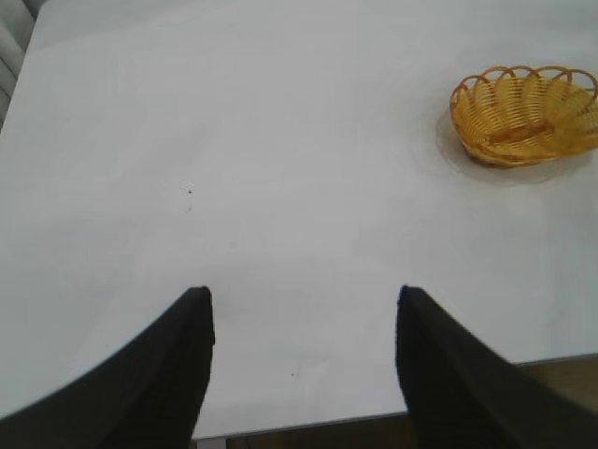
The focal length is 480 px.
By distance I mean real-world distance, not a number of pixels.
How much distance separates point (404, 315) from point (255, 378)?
0.290m

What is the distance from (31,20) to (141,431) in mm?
748

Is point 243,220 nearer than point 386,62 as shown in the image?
Yes

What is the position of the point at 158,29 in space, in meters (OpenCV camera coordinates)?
(-0.187, -0.233, 0.619)

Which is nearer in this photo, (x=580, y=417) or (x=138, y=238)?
(x=580, y=417)

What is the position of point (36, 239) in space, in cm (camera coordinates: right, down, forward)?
(-24.7, 2.5, 44.8)

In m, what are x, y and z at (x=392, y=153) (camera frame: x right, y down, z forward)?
(0.092, -0.061, 0.504)

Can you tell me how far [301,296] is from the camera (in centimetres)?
41.6

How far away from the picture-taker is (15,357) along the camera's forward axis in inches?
15.27

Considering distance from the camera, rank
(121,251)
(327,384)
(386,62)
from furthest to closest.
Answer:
(386,62) > (121,251) > (327,384)

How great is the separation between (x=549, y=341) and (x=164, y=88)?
1.531ft

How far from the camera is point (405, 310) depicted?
113mm

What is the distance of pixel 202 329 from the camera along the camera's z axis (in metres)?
0.109

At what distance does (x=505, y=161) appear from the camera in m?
0.456

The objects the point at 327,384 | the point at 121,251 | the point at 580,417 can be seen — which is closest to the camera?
the point at 580,417

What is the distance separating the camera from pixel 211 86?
56.1 cm

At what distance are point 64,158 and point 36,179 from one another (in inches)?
1.33

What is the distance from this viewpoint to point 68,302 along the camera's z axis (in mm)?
413

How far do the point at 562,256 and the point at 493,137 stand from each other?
141mm

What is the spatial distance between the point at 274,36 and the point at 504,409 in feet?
1.967

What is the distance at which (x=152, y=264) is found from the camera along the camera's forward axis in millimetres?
434

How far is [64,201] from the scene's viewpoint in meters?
0.471

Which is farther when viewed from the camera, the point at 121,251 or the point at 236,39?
the point at 236,39
